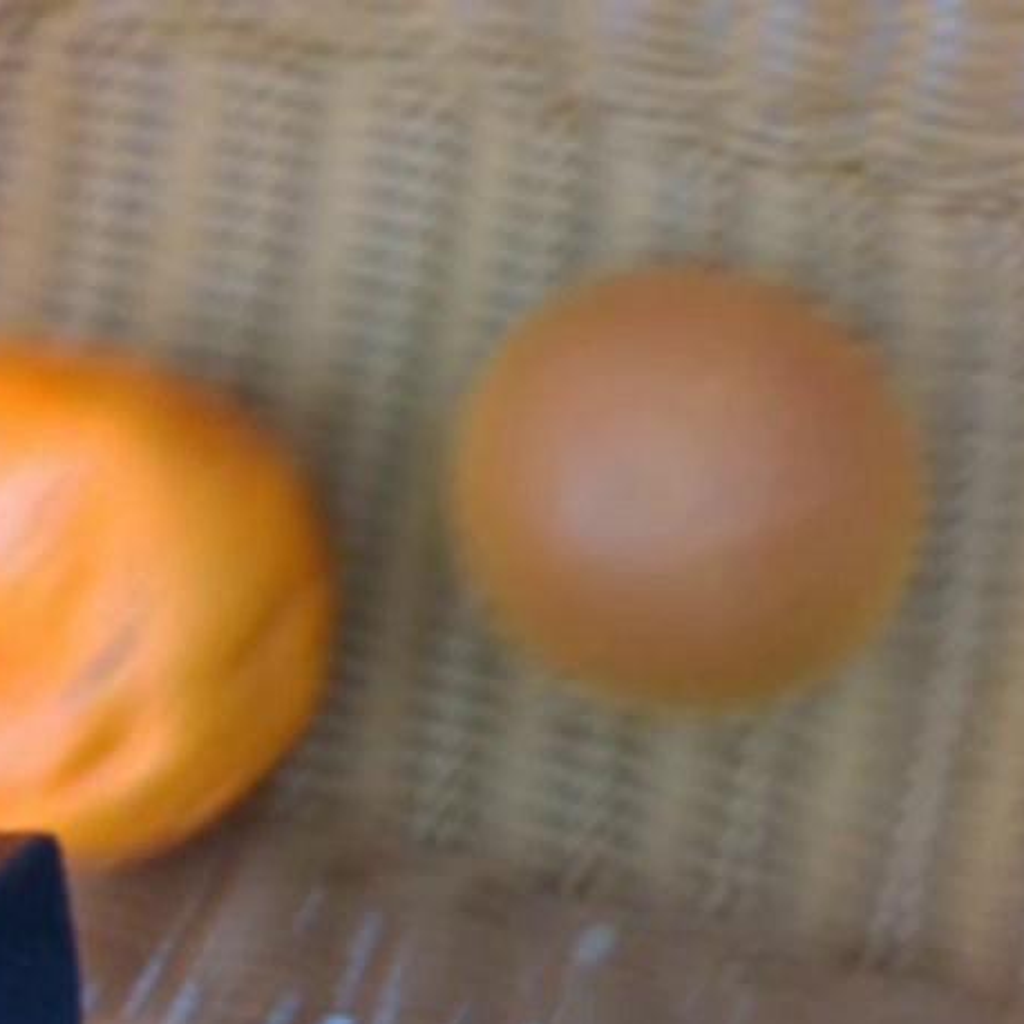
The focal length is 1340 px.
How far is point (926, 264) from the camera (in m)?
0.221
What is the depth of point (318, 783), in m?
0.219
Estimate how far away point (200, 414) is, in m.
0.174
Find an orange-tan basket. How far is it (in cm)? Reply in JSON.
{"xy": [311, 200], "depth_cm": 22.1}
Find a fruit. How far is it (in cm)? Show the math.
Location: (79, 569)
Endpoints: (80, 349), (80, 859)
Apparent span = 859 − 349 = 510 px
Physical span ≈ 6.4 cm
Distance = focal length × physical span ÷ apparent span = 1340 × 6.4 ÷ 510 = 16.8 cm
